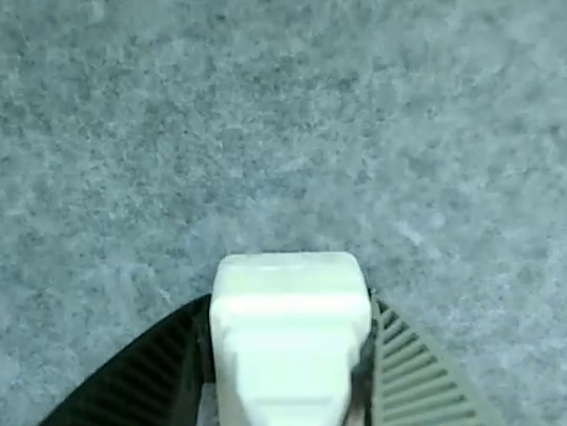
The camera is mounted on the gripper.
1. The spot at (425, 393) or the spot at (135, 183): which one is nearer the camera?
the spot at (425, 393)
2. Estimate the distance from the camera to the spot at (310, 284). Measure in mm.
115 mm
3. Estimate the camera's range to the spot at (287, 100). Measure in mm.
123 mm
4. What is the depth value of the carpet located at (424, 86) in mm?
123 mm
